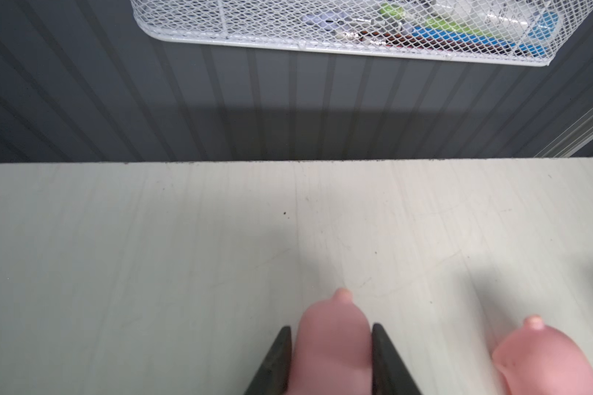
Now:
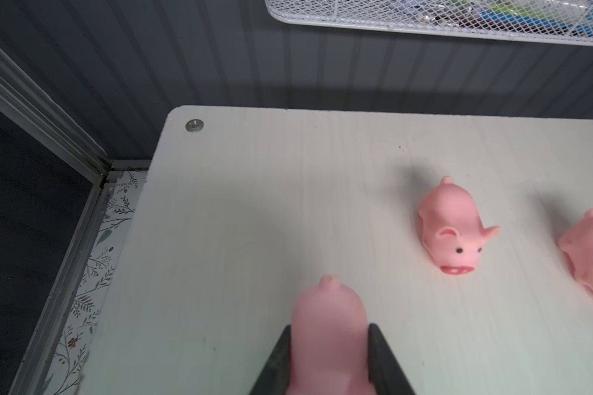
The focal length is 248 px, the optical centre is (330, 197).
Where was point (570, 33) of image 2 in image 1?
[513, 53]
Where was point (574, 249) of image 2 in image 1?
[513, 378]
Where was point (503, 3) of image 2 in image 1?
[443, 19]
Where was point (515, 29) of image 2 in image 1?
[452, 48]
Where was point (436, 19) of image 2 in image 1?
[357, 36]
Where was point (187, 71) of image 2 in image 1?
[89, 92]
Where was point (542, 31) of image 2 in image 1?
[483, 50]
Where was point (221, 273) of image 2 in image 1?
out of view
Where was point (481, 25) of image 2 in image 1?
[411, 44]
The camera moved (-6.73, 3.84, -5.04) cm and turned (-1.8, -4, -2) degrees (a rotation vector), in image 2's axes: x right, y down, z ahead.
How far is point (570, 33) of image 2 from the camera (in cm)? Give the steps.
Same point in image 1: (513, 53)
Lens distortion: small, but non-square pixels can throw off triangulation
Depth by eye ≈ 27.7 cm
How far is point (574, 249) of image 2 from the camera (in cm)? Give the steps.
Same point in image 1: (513, 378)
Lens distortion: small, but non-square pixels can throw off triangulation
Depth by eye ≈ 14.7 cm
